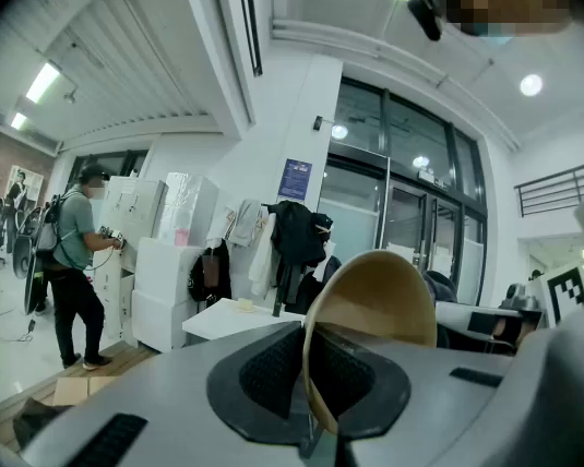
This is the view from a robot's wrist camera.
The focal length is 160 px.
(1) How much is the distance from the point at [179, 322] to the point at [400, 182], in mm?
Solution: 3184 mm
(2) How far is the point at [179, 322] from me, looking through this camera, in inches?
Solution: 47 in
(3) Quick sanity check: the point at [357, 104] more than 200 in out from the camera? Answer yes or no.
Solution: No
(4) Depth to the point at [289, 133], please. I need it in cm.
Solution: 182 cm
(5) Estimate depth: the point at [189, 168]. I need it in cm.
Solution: 175 cm
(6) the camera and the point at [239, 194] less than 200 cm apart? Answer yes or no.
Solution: Yes
